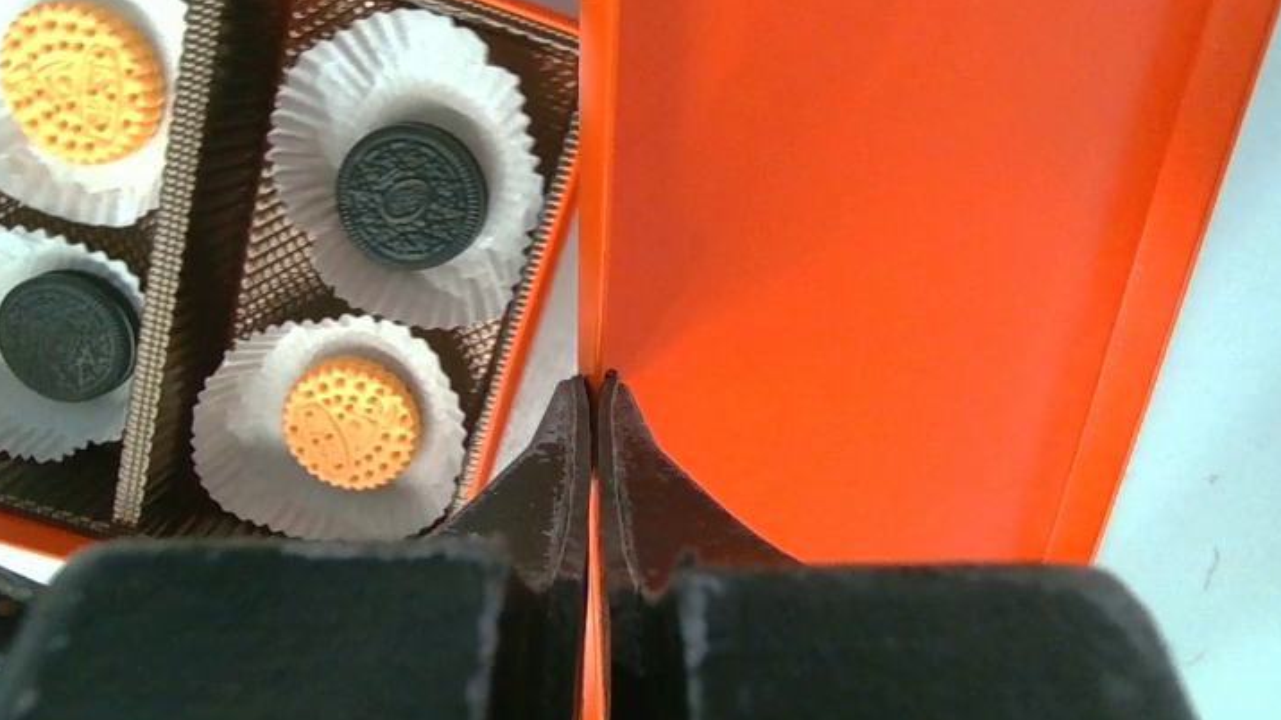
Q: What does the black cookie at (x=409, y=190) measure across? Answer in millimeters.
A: 46
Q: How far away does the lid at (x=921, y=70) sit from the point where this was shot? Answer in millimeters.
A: 139
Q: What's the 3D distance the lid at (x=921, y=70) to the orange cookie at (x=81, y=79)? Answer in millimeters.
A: 238
